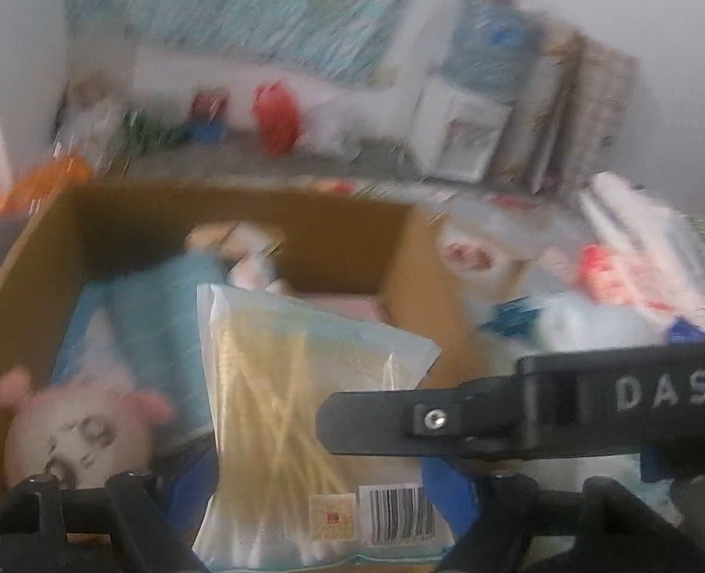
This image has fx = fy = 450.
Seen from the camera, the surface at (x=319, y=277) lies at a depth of 15 in.
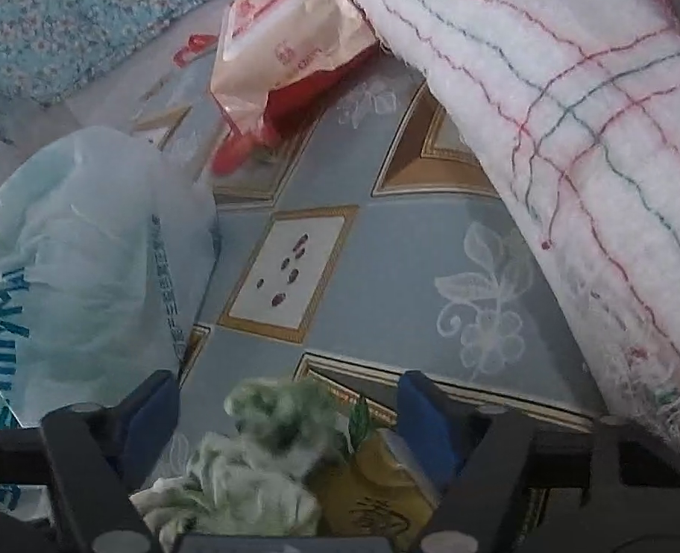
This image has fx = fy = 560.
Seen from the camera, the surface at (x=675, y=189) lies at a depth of 4 in.
